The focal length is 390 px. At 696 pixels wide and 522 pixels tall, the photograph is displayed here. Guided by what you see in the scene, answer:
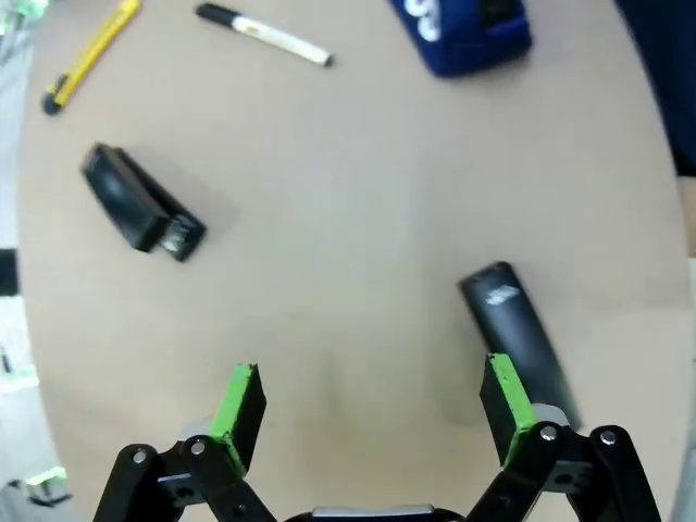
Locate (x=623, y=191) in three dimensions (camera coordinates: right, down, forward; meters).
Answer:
(0.195, -0.054, 0.229)

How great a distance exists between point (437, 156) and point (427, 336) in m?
0.118

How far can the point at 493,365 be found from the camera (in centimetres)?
12.3

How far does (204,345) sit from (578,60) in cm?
35.0

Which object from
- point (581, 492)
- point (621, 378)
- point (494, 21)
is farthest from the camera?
point (621, 378)

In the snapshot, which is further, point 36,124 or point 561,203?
point 36,124

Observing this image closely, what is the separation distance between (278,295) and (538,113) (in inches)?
8.64

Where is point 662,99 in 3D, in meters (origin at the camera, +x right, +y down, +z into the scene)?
(0.250, -0.135, 0.221)

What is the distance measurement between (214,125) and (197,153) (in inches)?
0.98

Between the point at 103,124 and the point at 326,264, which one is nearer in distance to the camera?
the point at 326,264

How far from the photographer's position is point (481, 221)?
24.5cm

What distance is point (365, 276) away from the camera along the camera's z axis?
0.255m

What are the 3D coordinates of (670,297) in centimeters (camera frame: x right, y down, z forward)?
(23.9, 2.1, 22.4)

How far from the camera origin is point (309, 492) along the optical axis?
10.30 inches

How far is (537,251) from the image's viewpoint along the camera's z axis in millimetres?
240

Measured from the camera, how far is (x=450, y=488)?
0.813 ft

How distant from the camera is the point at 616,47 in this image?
0.226m

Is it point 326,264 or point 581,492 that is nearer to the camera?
point 581,492

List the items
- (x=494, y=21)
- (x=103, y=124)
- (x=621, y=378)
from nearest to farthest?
1. (x=494, y=21)
2. (x=621, y=378)
3. (x=103, y=124)

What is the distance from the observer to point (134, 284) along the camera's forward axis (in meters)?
0.281

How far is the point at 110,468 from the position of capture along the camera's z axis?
288mm

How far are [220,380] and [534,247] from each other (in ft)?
0.777

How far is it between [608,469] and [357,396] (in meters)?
0.199
